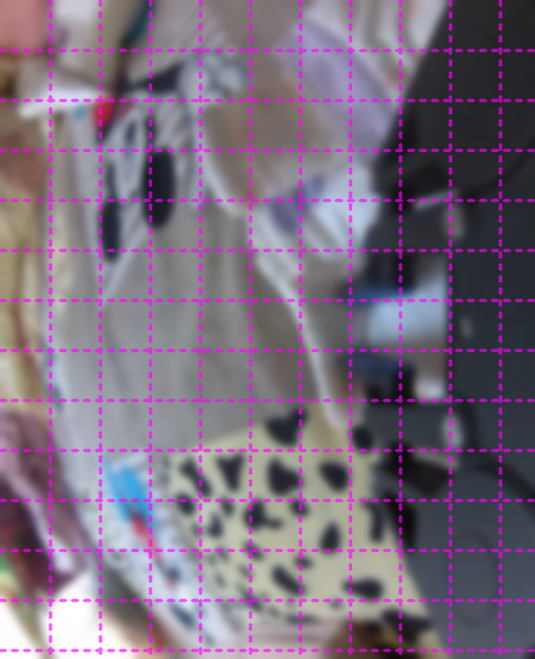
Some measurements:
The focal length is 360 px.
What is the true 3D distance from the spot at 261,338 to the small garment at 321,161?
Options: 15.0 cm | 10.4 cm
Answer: 10.4 cm
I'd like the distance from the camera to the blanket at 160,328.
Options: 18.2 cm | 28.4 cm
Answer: 28.4 cm
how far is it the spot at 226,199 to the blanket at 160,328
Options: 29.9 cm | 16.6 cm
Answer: 16.6 cm
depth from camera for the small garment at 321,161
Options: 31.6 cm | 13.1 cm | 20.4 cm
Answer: 13.1 cm
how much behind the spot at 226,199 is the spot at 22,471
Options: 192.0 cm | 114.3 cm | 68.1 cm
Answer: 68.1 cm
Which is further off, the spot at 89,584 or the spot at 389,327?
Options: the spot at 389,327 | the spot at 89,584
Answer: the spot at 89,584
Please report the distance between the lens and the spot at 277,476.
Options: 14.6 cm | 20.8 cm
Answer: 20.8 cm
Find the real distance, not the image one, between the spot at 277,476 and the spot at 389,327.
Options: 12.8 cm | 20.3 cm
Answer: 12.8 cm
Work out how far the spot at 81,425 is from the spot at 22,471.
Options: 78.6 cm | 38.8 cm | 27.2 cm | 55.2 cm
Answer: 55.2 cm
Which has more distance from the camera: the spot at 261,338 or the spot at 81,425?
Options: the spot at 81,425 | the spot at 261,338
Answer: the spot at 81,425
